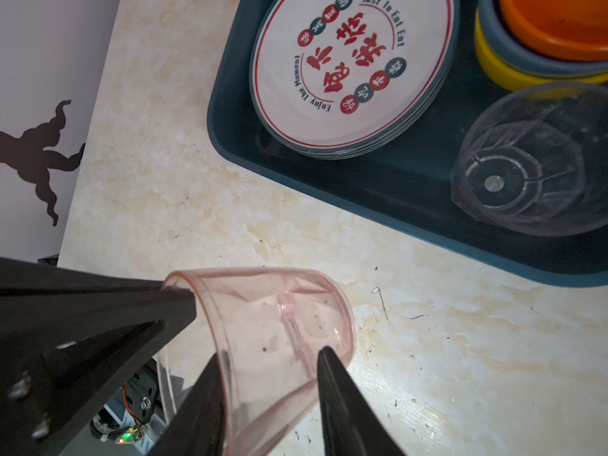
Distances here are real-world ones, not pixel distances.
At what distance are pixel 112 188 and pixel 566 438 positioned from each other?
622 millimetres

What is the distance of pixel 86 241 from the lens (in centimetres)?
44.2

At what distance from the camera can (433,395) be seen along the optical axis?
10.50 inches

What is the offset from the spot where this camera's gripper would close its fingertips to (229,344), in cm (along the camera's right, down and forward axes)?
(-1.3, -0.8, -0.7)

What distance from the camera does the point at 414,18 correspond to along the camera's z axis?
241 millimetres

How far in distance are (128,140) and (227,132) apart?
25.7 centimetres

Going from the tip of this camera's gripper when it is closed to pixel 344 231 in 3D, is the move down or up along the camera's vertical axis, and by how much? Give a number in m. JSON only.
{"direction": "up", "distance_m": 0.043}

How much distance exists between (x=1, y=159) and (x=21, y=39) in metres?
0.20

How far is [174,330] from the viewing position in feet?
0.40

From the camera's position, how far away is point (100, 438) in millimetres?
381

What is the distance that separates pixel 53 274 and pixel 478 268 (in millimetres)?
304

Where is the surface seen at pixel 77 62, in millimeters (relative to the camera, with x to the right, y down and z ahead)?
(-454, -310, 444)

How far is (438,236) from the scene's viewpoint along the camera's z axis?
20.0cm

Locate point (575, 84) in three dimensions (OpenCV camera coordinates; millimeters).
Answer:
(151, -76, 162)

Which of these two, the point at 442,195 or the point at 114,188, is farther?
the point at 114,188

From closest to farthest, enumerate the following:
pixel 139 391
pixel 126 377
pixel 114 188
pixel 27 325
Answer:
pixel 27 325
pixel 126 377
pixel 139 391
pixel 114 188

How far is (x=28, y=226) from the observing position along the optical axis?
46.2cm

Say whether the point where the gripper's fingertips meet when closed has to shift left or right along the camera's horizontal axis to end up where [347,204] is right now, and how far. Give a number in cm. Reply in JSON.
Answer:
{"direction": "right", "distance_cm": 4.8}

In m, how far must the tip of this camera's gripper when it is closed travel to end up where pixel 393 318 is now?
0.21

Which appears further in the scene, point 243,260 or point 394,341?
point 243,260

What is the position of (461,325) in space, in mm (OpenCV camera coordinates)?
(142, 83, 260)

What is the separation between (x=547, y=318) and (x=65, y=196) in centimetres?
78.4

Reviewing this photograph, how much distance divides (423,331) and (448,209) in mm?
112

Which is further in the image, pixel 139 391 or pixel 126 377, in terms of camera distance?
pixel 139 391

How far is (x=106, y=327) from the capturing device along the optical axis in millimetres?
92

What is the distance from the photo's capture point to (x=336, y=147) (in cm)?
25.0

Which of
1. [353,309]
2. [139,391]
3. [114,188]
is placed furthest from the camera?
[114,188]
